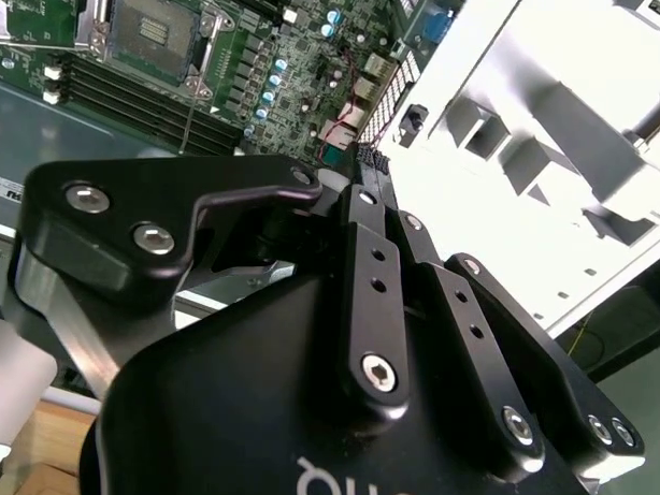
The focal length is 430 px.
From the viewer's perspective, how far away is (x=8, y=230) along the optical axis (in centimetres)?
23.9

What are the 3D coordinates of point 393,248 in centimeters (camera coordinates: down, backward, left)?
(0.0, -10.8, -1.6)

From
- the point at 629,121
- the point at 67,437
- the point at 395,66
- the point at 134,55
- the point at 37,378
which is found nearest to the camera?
the point at 395,66

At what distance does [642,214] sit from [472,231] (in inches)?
7.58

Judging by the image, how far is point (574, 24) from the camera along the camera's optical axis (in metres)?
0.30

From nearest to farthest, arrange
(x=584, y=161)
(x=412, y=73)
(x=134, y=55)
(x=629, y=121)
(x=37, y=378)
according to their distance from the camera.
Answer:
(x=412, y=73) → (x=584, y=161) → (x=134, y=55) → (x=629, y=121) → (x=37, y=378)

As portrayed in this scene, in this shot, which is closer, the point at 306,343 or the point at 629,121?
the point at 306,343

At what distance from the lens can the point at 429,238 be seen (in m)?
0.14

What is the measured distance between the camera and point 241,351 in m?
0.07

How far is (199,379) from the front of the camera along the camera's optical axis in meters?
0.06

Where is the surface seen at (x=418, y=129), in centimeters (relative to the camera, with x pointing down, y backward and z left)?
(-5.2, -18.7, -3.9)

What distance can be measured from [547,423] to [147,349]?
89 millimetres

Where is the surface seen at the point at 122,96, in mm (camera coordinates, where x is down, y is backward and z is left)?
(-120, -334, 164)

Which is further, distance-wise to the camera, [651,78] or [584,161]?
[651,78]

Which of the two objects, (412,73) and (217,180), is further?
(412,73)

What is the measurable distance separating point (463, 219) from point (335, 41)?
0.682ft

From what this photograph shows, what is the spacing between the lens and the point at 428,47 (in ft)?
0.65

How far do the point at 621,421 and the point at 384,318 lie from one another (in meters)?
0.07

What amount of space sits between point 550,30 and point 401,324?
1.035 feet

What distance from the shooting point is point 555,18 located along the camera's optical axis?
300 millimetres

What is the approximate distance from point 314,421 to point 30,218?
57mm

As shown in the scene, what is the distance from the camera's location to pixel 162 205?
8.2cm

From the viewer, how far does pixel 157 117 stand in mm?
345
